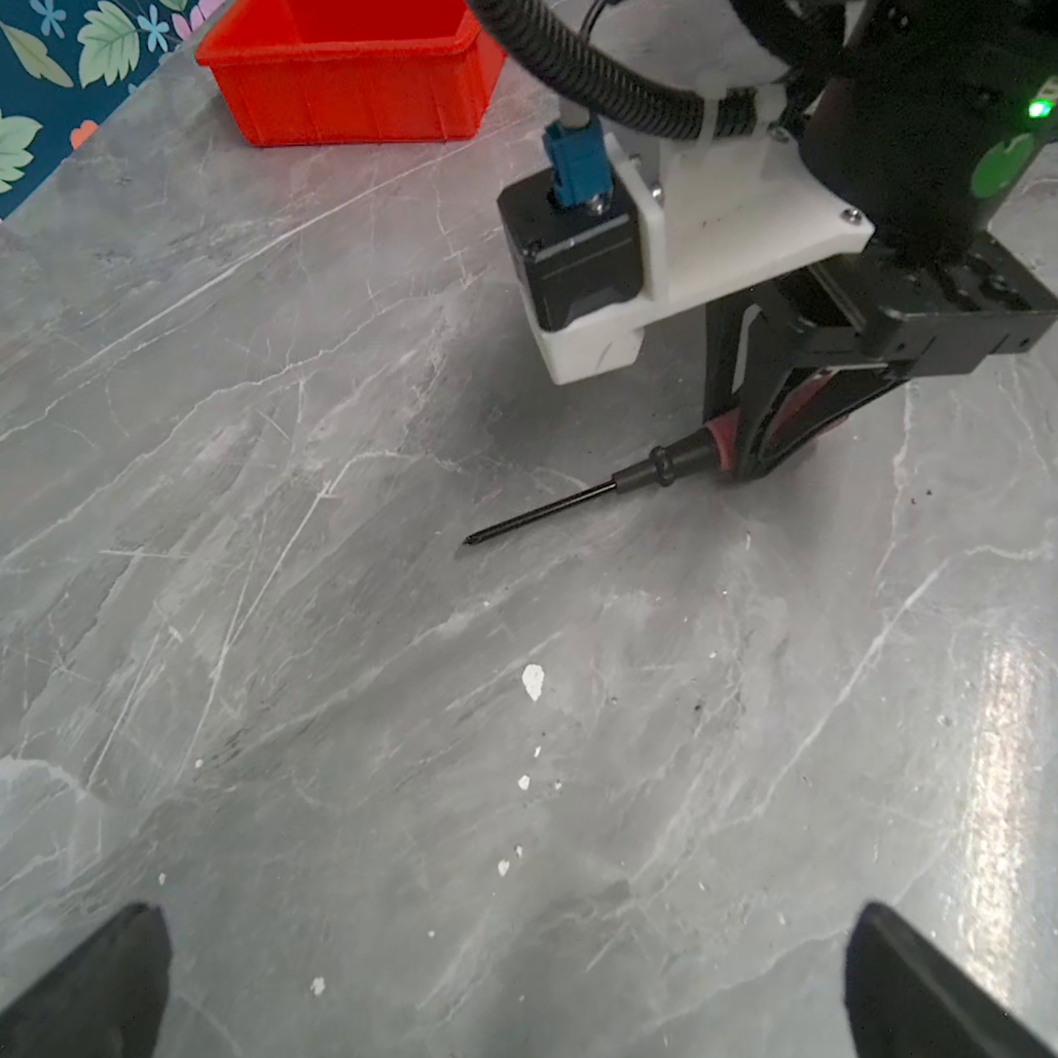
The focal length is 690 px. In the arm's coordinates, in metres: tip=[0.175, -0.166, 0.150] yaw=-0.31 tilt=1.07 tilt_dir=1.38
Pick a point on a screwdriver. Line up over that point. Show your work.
Screwdriver: pixel (661, 462)
Where the gripper would land: (630, 988)
Error right in the picture ≈ 0.030 m
Error up in the picture ≈ 0.173 m
Picture right, in the arm's axes = (cos(yaw), sin(yaw)) = (cos(-0.31), sin(-0.31)) = (0.952, -0.305)
Picture up, in the arm's axes = (-sin(yaw), cos(yaw)) = (0.305, 0.952)
Move = error right × picture right + error up × picture up = 0.030 × (0.952, -0.305) + 0.173 × (0.305, 0.952) = (0.081, 0.156) m
New position = tip + move = (0.175, -0.166) + (0.081, 0.156) = (0.256, -0.010) m
Distance to move = √(0.081² + 0.156²) = 0.176 m
Lined up already (within 0.02 m)? 0.176 ≥ 0.02, so no
